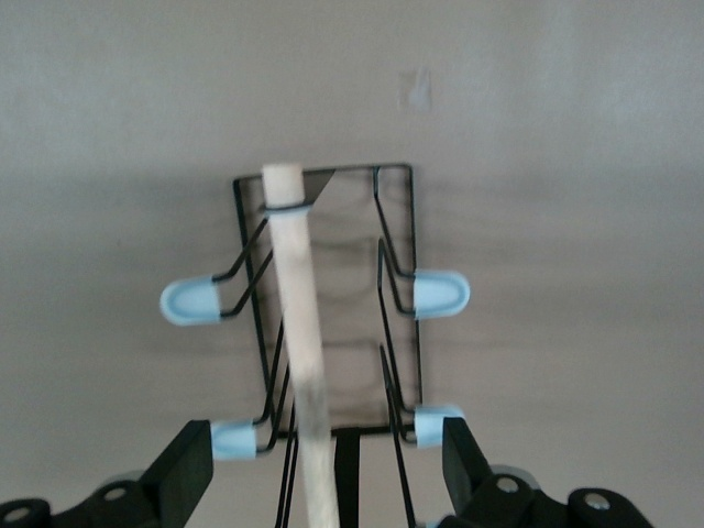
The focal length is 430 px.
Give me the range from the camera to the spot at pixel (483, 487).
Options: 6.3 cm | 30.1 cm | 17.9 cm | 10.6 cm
10.6 cm
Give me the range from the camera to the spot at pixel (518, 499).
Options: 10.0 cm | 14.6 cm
10.0 cm
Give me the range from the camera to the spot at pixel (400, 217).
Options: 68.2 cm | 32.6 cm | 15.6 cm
32.6 cm
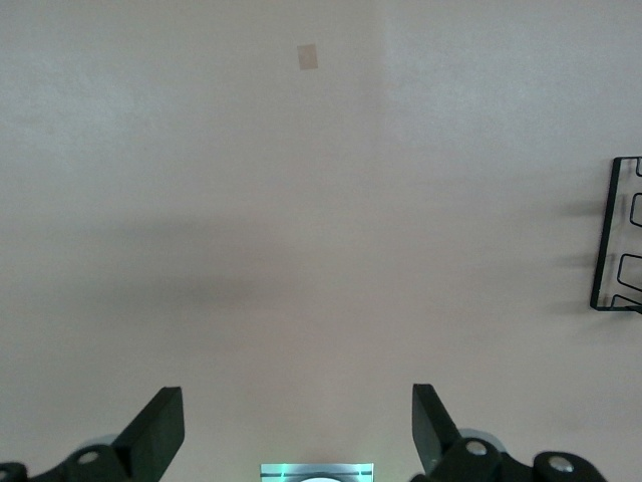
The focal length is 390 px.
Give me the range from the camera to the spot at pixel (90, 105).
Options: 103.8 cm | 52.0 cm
52.0 cm
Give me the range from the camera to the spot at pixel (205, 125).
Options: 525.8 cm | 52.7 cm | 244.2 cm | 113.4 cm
52.7 cm
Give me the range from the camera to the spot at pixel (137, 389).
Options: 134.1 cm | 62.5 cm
62.5 cm
